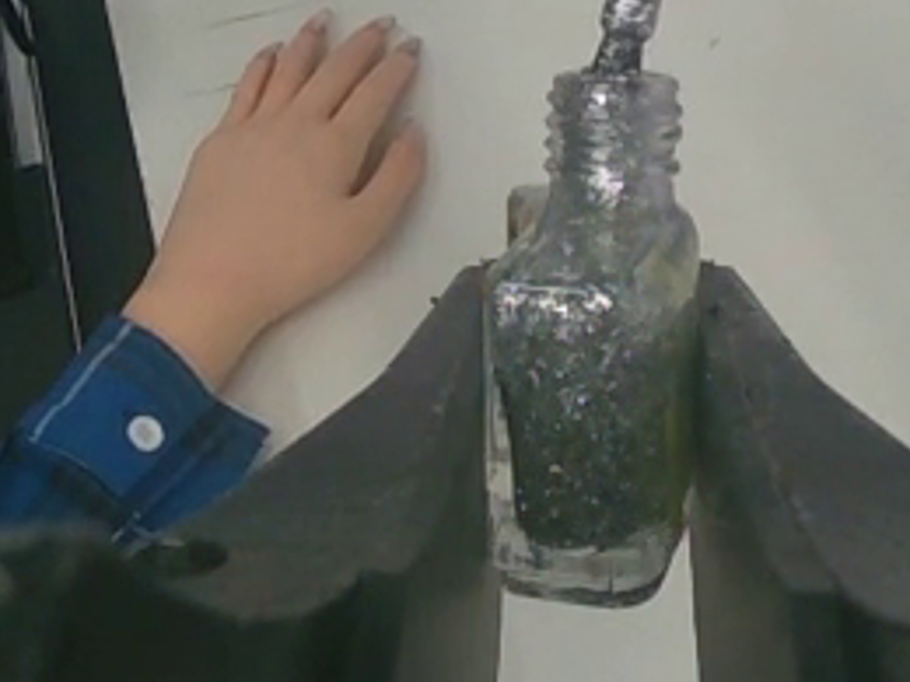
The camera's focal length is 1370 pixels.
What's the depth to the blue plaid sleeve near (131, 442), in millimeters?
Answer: About 455 millimeters.
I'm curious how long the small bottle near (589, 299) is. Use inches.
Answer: Around 1.8 inches, longest side.
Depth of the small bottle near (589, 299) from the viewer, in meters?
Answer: Around 0.114 meters.
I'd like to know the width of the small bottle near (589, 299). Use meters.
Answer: About 0.018 meters across.
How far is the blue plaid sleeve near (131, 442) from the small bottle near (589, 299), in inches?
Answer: Roughly 15.2 inches in a straight line.
